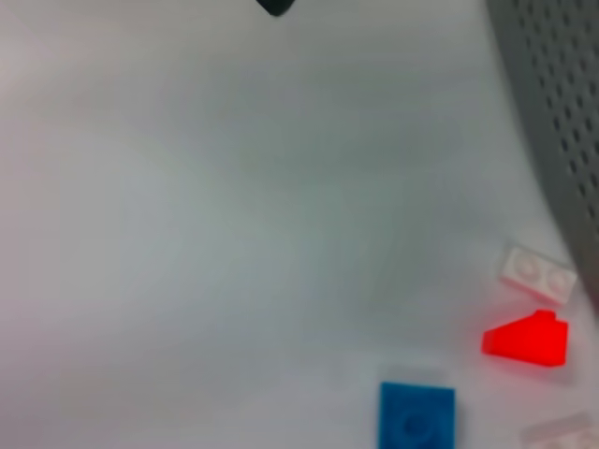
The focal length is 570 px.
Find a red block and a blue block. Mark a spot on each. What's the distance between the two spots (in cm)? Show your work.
Red block: pixel (527, 340), depth ≈ 25.9 cm
Blue block: pixel (416, 415), depth ≈ 25.6 cm
Difference in the image plane ≈ 6.1 cm
Depth difference = 25.9 − 25.6 = 0.3 cm
Total distance = √(difference in the image plane² + depth difference²) = √(6.1² + 0.3²) = 6.1 cm
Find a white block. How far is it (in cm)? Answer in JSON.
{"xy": [536, 271], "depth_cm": 27.8}
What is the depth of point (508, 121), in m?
0.29
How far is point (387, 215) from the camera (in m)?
0.28
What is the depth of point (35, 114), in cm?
29.6
